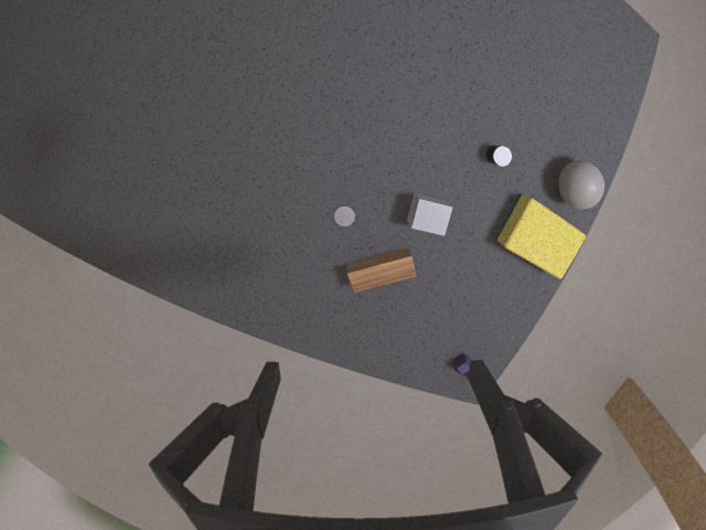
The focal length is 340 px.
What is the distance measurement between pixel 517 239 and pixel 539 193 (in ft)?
0.24

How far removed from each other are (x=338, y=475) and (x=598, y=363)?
1677 millimetres

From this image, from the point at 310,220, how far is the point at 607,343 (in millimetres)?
1842

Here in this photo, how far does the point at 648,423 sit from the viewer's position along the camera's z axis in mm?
1267

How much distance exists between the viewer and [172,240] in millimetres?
403

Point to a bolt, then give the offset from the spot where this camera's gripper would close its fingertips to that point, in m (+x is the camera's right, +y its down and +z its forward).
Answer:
(461, 364), offset (0.138, 0.083, 0.272)

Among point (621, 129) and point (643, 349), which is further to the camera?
point (643, 349)

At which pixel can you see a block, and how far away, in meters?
(381, 271), 0.385 meters

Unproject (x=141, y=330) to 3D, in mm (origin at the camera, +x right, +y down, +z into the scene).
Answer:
(-1058, 329, 1462)

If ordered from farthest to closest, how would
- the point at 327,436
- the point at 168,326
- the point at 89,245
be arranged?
1. the point at 327,436
2. the point at 168,326
3. the point at 89,245

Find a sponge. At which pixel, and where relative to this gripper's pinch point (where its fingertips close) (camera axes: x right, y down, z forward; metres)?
(539,236), offset (0.207, -0.088, 0.190)

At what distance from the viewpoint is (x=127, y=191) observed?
37.8 centimetres

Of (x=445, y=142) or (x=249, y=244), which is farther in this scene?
(x=249, y=244)

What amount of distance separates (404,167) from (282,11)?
8.98 inches

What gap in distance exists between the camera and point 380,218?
15.34 inches

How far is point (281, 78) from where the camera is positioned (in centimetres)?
33.1

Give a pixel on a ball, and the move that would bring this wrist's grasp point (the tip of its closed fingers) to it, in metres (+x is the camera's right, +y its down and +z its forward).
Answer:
(581, 184), offset (0.243, -0.144, 0.146)

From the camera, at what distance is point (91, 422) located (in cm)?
181.9

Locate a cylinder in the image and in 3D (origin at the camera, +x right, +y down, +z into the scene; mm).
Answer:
(499, 155), at (159, -119, 335)

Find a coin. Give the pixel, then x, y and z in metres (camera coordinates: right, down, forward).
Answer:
[344, 215], at (-0.009, -0.056, 0.387)

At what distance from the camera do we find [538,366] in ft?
4.92

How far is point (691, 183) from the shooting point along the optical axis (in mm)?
1106

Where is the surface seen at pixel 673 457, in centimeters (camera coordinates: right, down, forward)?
(166.6, 100.1, 100.0)
